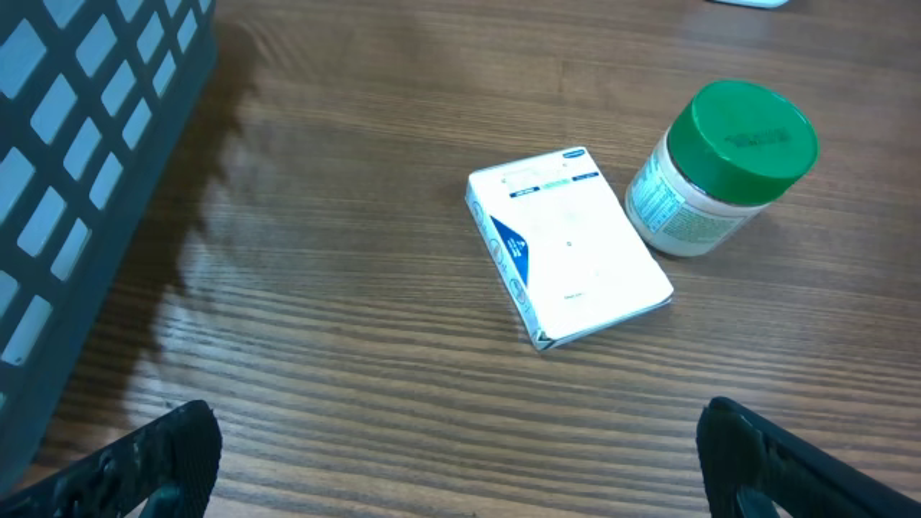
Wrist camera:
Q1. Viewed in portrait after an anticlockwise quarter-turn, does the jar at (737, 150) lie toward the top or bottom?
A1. top

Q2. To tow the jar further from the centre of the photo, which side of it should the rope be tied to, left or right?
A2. right

